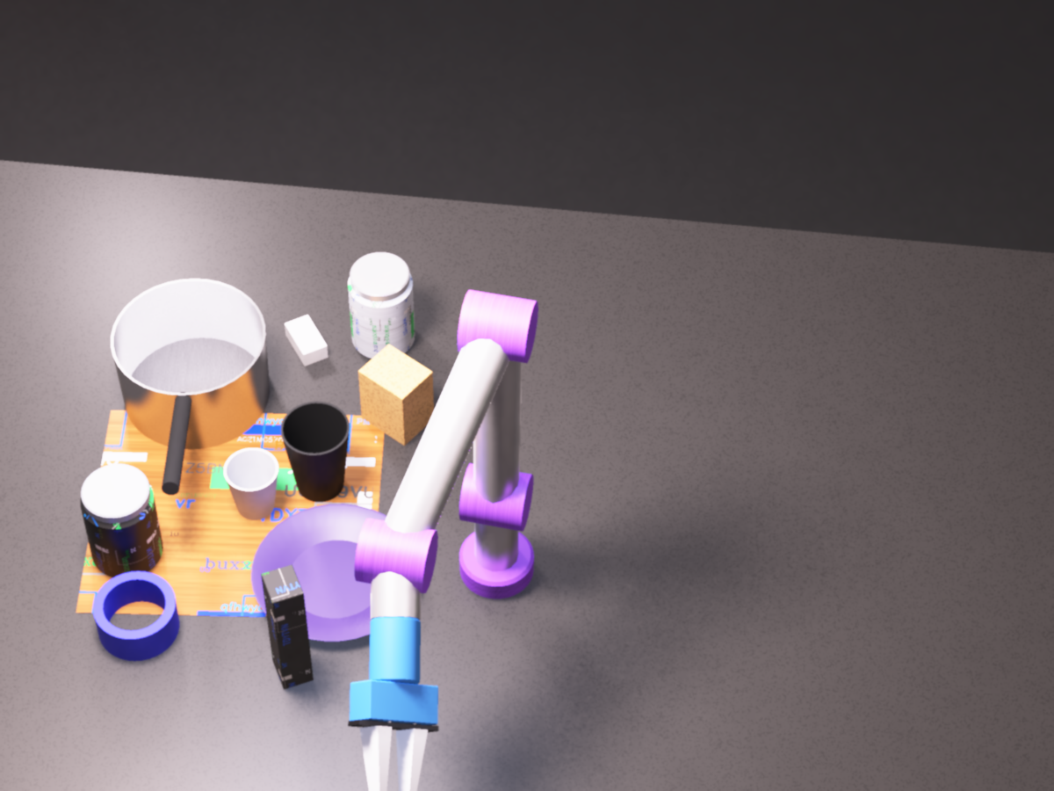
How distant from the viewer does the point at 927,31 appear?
4.752 m

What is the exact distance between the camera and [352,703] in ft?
8.304

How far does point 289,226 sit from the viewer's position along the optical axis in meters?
3.353

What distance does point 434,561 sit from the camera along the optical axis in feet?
8.557

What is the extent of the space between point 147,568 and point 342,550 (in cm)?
24.4

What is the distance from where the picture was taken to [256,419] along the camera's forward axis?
10.241 feet

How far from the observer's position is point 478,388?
8.514ft

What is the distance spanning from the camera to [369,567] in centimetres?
255.9

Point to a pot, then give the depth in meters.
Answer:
(191, 366), 3.178 meters

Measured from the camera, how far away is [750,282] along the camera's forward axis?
3.292 metres

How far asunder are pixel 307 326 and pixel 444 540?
0.392 m

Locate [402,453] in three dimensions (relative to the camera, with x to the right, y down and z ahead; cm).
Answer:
(-16.3, 7.5, 309.3)

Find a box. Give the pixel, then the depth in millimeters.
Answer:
(396, 395), 3030 millimeters

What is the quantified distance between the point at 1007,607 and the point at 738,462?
0.395 metres

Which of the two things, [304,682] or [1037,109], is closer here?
[304,682]

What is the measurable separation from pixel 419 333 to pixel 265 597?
58.4 centimetres

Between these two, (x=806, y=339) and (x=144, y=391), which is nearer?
(x=144, y=391)

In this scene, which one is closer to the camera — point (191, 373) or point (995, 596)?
point (995, 596)

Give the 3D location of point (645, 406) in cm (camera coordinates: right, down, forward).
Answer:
(15.7, 1.5, 314.7)
